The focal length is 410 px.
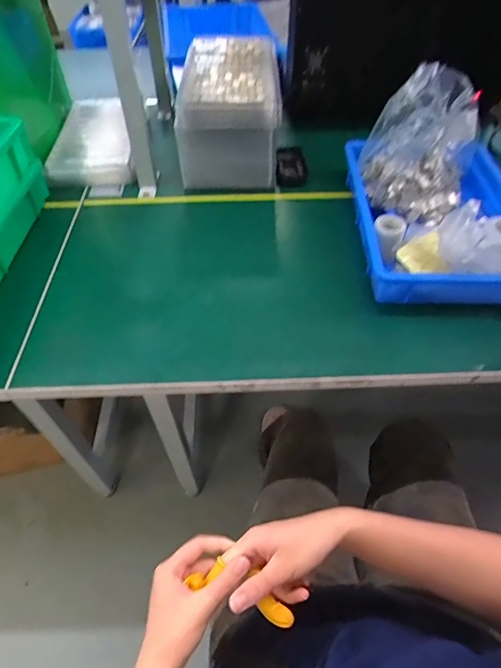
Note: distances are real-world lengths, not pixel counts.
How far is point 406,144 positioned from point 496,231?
18.0 cm

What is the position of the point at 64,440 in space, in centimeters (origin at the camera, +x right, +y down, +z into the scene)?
(-39.5, 22.6, 88.0)

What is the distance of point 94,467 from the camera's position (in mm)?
1028

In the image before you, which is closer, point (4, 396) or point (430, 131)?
point (4, 396)

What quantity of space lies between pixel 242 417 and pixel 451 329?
2.396 feet

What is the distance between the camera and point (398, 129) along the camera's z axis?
67.3 centimetres

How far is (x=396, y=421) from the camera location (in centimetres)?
121.0

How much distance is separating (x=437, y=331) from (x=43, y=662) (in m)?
1.11

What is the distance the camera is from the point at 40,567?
103.6 centimetres

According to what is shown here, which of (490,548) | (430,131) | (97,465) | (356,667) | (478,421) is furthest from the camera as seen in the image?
(478,421)

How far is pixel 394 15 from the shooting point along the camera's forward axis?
2.271 feet

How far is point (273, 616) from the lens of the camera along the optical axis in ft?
1.28

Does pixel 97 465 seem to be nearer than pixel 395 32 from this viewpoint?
No

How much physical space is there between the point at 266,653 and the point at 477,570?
0.22 m

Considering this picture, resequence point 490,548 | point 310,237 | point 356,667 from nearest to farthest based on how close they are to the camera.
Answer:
point 356,667
point 490,548
point 310,237

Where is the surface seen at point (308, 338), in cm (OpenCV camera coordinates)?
(8.9, 0.7, 64.0)

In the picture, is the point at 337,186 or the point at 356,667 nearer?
the point at 356,667

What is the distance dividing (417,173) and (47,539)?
1.19 metres

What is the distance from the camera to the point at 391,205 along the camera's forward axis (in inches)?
26.58

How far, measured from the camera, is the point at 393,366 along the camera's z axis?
24.84 inches

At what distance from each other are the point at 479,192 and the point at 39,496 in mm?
1247

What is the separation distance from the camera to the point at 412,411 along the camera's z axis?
1.24 metres

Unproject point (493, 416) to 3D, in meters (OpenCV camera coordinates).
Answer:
(0.705, 0.239, 1.203)
